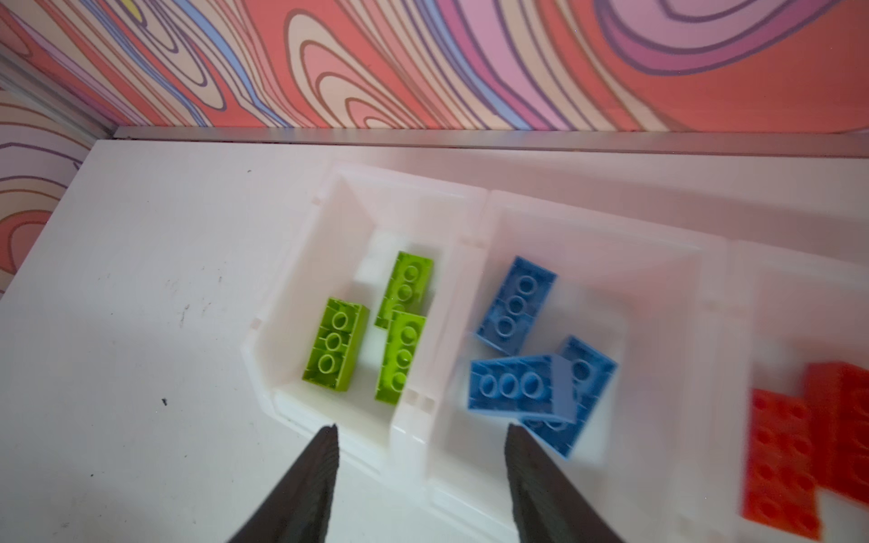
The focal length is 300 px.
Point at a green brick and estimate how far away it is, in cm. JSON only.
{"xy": [330, 363], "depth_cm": 24.3}
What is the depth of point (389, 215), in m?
0.26
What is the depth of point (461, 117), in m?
0.32
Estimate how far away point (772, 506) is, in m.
0.15
